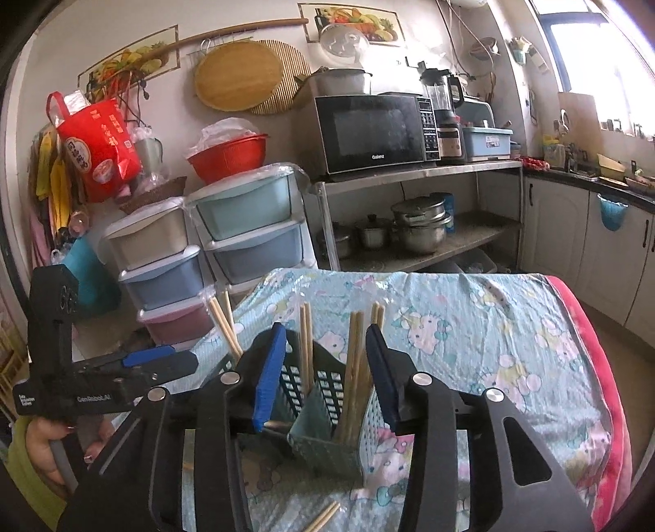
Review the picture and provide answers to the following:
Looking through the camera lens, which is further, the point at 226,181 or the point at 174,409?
the point at 226,181

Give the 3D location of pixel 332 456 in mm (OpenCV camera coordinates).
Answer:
(6, 160, 170)

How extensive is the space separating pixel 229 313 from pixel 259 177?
0.509 metres

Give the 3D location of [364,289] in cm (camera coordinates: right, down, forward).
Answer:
(8.6, 4.6, 55.3)

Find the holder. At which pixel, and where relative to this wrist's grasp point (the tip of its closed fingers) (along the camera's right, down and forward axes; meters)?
(328, 446), offset (0.001, 0.102, 0.031)

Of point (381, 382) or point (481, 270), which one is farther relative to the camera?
point (481, 270)

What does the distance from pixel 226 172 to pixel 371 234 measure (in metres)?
0.640

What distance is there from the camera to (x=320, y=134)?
0.667 metres

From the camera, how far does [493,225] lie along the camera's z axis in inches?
43.66

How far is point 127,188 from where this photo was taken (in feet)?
2.472

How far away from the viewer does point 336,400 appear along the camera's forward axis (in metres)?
0.235

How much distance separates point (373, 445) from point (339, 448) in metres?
0.082

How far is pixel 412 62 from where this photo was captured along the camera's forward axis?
96.4 cm

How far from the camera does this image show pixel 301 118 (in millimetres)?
793

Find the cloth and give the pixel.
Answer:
[358, 521]

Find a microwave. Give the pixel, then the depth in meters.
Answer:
(373, 131), 0.714 meters

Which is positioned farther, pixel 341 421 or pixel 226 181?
pixel 226 181

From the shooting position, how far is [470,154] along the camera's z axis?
2.983 ft

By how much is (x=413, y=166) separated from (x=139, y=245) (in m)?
0.966

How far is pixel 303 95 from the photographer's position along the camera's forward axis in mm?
726
